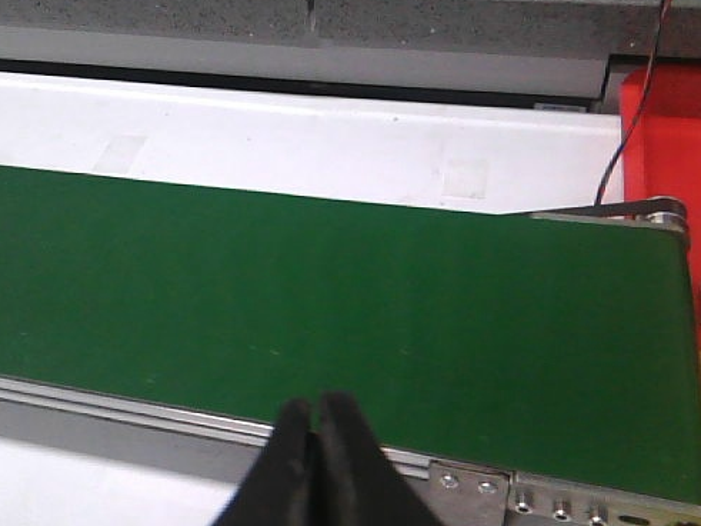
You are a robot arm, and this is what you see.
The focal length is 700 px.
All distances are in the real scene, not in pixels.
A straight line from pixel x=404, y=115 to pixel x=253, y=212 would be 216 millimeters long.
Pixel x=664, y=26 appears at a camera distance of 482 millimeters.
Pixel x=253, y=212 has a depth from the camera of 405 millimeters.
Of the two, pixel x=404, y=115 and pixel x=558, y=405, the one nearest the camera is pixel x=558, y=405.
The distance between the camera and pixel x=429, y=423 comes out to 310 millimeters.
The direct distance between pixel x=664, y=26 and pixel x=558, y=405 works out to 301 millimeters.
The depth of pixel x=584, y=366 is 324 millimeters.
